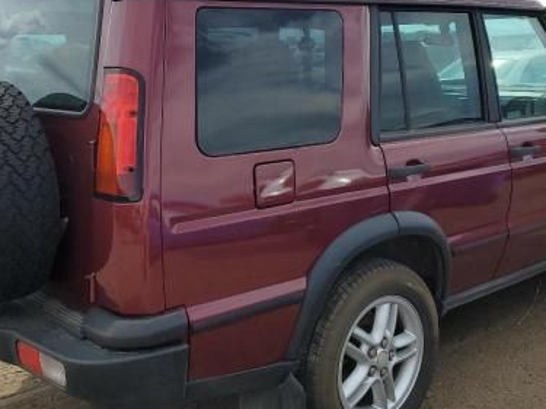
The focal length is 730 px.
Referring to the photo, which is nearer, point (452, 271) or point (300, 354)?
point (300, 354)

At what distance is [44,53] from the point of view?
8.75 ft

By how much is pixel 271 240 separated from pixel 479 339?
2.00 m

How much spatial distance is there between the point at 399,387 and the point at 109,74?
1.76m

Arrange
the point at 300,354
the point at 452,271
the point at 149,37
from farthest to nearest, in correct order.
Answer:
the point at 452,271
the point at 300,354
the point at 149,37

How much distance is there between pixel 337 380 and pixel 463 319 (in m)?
1.76

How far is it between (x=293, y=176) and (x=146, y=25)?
71 centimetres

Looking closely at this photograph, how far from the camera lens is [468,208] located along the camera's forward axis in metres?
3.20

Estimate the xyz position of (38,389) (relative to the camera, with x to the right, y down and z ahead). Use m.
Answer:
(-1.12, 0.88, 3.53)

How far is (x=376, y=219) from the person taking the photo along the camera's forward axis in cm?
278

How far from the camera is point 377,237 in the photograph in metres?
2.75

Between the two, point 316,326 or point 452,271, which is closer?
point 316,326

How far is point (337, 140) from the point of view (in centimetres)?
265

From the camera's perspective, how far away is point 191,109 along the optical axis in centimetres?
228

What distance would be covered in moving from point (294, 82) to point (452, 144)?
90cm

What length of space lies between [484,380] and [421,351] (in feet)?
2.10

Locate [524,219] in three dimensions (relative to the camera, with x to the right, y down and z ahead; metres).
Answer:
(1.24, 0.07, 3.57)

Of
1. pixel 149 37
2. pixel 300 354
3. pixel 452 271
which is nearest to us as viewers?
pixel 149 37

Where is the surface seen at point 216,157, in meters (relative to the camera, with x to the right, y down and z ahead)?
(-0.18, -0.15, 2.32)

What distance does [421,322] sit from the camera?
307cm

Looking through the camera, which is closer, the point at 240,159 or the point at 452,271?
the point at 240,159

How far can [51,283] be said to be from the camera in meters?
2.58

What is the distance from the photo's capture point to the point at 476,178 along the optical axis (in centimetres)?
322
